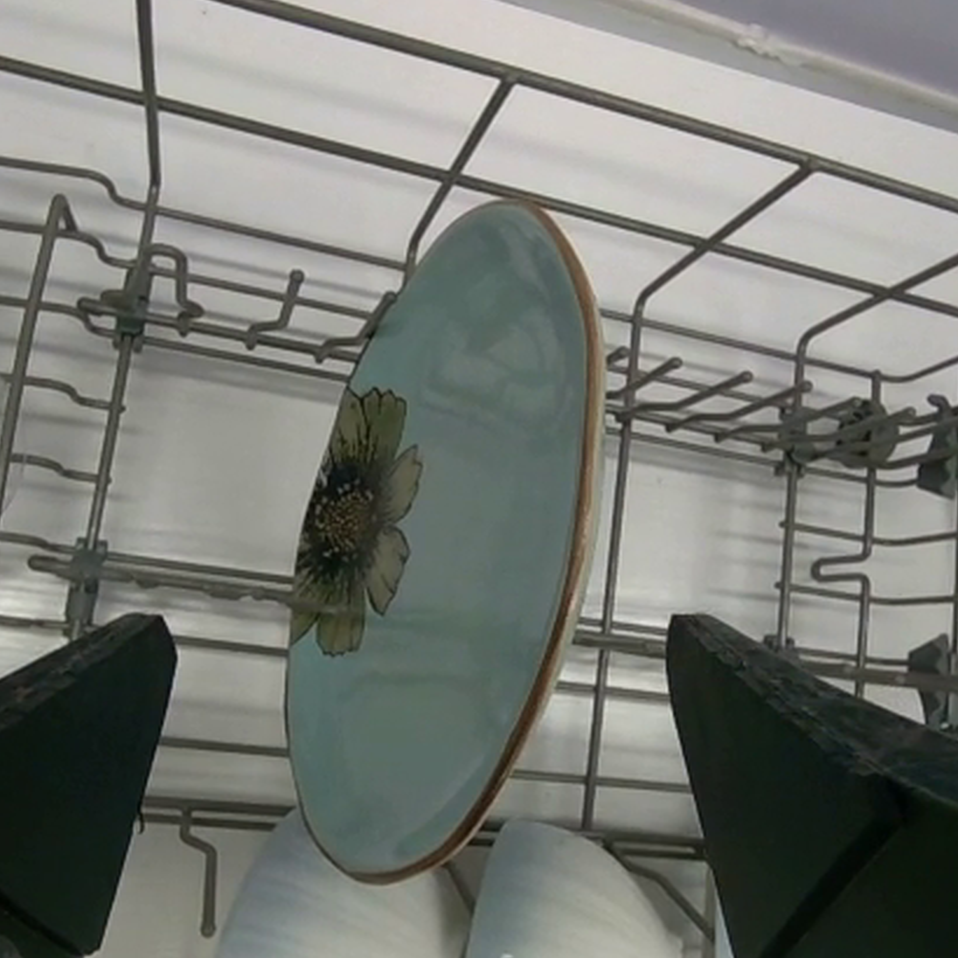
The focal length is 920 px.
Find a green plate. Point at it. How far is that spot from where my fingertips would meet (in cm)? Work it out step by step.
Where the fingertips would meet: at (414, 631), depth ≈ 14.9 cm
Green plate: at (468, 405), depth ≈ 27.0 cm
Ahead = object depth - fingertip depth = 27.0 - 14.9 = 12.1 cm
Right of the fingertips ≈ 1.1 cm
Down from the fingertips ≈ -5.3 cm
Distance = √(ahead² + right² + down²) = √(12.1² + 1.1² + (-5.3)²) = 13.3 cm
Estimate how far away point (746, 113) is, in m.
0.497
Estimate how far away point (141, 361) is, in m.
0.394
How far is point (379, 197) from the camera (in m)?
0.434
